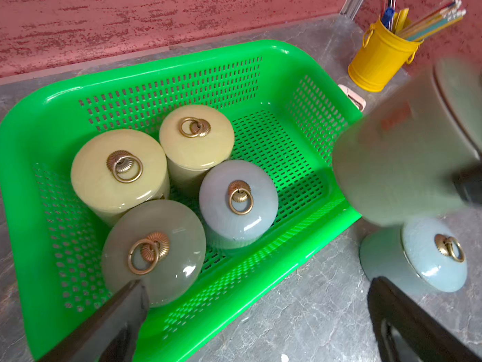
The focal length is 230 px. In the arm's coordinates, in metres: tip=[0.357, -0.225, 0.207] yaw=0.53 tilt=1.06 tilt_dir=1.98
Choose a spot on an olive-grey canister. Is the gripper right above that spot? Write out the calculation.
Olive-grey canister: at (153, 250)
Where the gripper would land: (229, 303)
Gap right in the image ≈ -0.062 m
Gap up in the image ≈ 0.033 m
Image right, in the arm's axes = (cos(yaw), sin(yaw)) = (cos(0.53), sin(0.53)) = (0.863, 0.506)
Image up, in the arm's axes = (-sin(yaw), cos(yaw)) = (-0.506, 0.863)
Move = gap right * image right + gap up * image up = -0.062 * (0.863, 0.506) + 0.033 * (-0.506, 0.863) = (-0.070, -0.003) m
Target = tip + move = (0.357, -0.225) + (-0.070, -0.003) = (0.287, -0.228) m
Distance to move = sqrt((-0.070)^2 + (-0.003)^2) = 0.070 m
Lined up (within 0.02 m)? 0.070 >= 0.02, so no
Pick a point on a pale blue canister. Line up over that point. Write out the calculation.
Pale blue canister: at (238, 196)
Where the gripper would land: (229, 303)
Gap right in the image ≈ 0.005 m
Gap up in the image ≈ 0.083 m
Image right, in the arm's axes = (cos(yaw), sin(yaw)) = (cos(0.53), sin(0.53)) = (0.863, 0.506)
Image up, in the arm's axes = (-sin(yaw), cos(yaw)) = (-0.506, 0.863)
Move = gap right * image right + gap up * image up = 0.005 * (0.863, 0.506) + 0.083 * (-0.506, 0.863) = (-0.038, 0.074) m
Target = tip + move = (0.357, -0.225) + (-0.038, 0.074) = (0.319, -0.151) m
Distance to move = sqrt((-0.038)^2 + 0.074^2) = 0.083 m
Lined up to begin with (within 0.02 m)? 0.083 >= 0.02, so no
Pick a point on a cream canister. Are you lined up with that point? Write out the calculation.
Cream canister: at (119, 167)
Where the gripper would land: (229, 303)
Gap right in the image ≈ -0.106 m
Gap up in the image ≈ 0.097 m
Image right, in the arm's axes = (cos(yaw), sin(yaw)) = (cos(0.53), sin(0.53)) = (0.863, 0.506)
Image up, in the arm's axes = (-sin(yaw), cos(yaw)) = (-0.506, 0.863)
Move = gap right * image right + gap up * image up = -0.106 * (0.863, 0.506) + 0.097 * (-0.506, 0.863) = (-0.141, 0.030) m
Target = tip + move = (0.357, -0.225) + (-0.141, 0.030) = (0.216, -0.195) m
Distance to move = sqrt((-0.141)^2 + 0.030^2) = 0.144 m
Lined up (within 0.02 m)? 0.144 >= 0.02, so no
